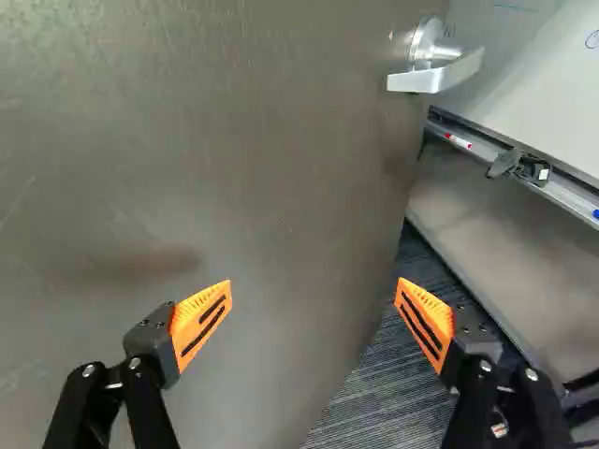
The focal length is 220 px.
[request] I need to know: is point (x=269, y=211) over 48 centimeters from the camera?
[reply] no
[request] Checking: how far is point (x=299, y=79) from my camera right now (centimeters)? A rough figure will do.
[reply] Close to 18 centimeters.
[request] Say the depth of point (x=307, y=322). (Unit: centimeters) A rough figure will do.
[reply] I'd estimate 38 centimeters.
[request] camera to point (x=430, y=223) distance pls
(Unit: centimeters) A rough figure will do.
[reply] The camera is 132 centimeters from point (x=430, y=223).
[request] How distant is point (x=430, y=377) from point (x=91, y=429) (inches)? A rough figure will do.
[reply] About 43 inches, straight-line.
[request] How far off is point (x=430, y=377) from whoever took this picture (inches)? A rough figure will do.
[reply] About 34 inches.
